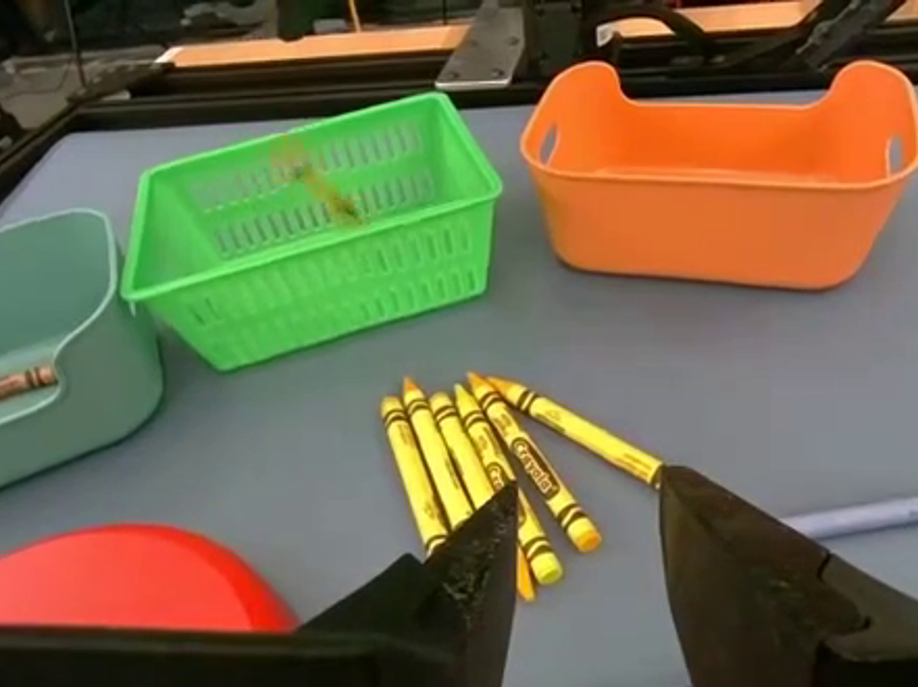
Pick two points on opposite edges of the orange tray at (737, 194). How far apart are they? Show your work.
Actual span ≈ 14.1 cm
Opposite edges: (534, 177), (910, 174)
Span in pixels = √((910 - 534)² + (177 - 174)²) = 376 px
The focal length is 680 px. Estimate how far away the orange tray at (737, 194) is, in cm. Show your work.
Distance = focal length · actual span / span in pixels = 680 · 14.1 / 376 = 25.5 cm
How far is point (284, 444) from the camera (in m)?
0.265
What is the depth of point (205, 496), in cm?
25.3
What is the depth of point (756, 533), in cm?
8.0
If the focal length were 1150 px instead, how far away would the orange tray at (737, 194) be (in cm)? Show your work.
Distance = focal length · actual span / span in pixels = 1150 · 14.1 / 376 = 43.1 cm
